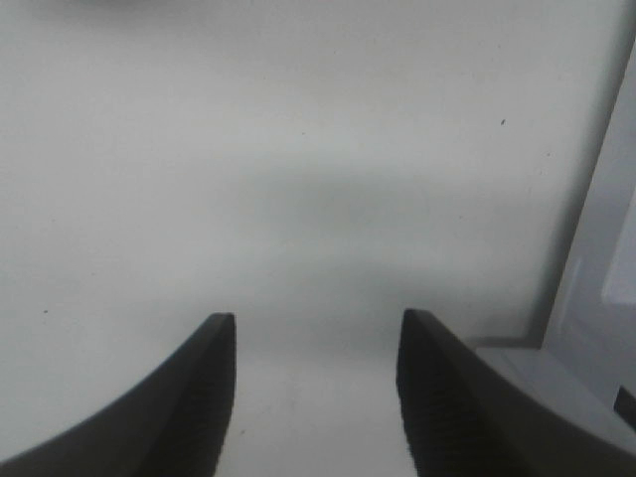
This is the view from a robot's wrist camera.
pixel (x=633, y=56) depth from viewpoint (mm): 222
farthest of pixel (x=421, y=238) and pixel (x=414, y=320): pixel (x=421, y=238)
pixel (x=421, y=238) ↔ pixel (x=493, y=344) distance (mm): 76
